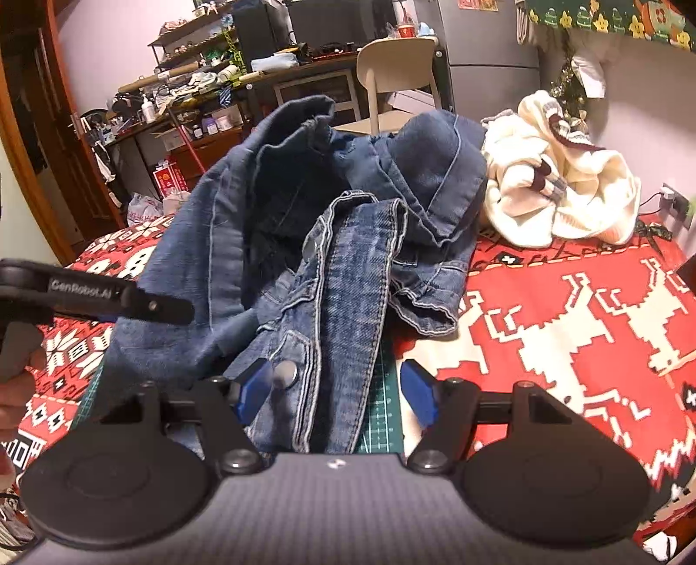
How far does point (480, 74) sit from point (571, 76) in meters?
0.465

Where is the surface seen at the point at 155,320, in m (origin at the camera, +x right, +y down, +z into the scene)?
(-0.107, 0.020, 0.171)

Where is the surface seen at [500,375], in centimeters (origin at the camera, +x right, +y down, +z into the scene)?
(10.9, 5.8, 18.8)

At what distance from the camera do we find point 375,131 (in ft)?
3.144

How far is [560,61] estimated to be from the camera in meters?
0.909

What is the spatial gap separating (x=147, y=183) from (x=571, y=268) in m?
2.660

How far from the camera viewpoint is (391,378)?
0.208m

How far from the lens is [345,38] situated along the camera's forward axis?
4.989ft

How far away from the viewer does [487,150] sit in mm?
302

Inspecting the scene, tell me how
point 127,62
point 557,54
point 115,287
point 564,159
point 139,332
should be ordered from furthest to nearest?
1. point 127,62
2. point 557,54
3. point 564,159
4. point 139,332
5. point 115,287

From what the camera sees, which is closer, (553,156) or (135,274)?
(553,156)

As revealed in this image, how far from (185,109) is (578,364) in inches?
79.14

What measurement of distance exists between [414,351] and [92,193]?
8.471ft

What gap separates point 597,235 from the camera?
0.837 ft

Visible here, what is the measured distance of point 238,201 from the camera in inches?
9.59

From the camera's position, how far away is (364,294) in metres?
0.190

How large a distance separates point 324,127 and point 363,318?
0.164m

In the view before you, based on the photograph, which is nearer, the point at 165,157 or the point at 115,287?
the point at 115,287

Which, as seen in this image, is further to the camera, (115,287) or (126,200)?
(126,200)

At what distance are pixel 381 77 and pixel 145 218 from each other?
1.772 meters

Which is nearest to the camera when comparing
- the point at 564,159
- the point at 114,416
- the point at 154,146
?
the point at 114,416

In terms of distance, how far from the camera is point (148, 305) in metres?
0.168

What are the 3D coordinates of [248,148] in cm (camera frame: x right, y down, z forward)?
(-7.0, -11.1, 23.8)
